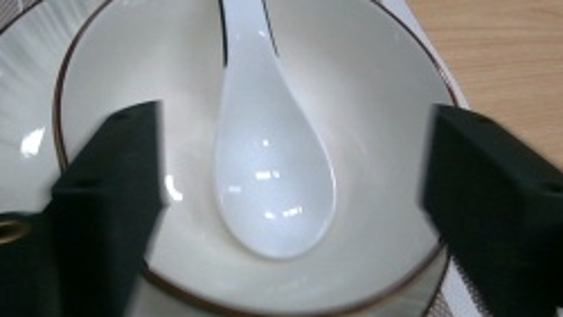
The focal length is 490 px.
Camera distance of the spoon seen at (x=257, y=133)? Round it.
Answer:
Approximately 17 centimeters
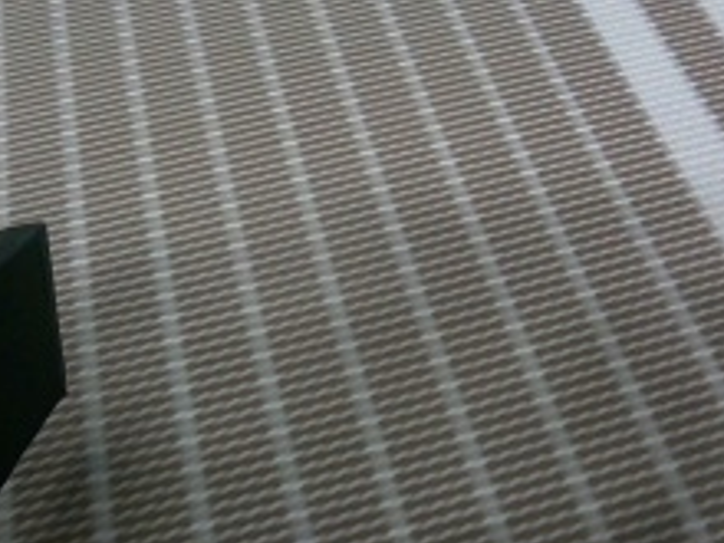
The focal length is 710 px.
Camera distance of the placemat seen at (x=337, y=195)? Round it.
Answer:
Approximately 12 centimeters
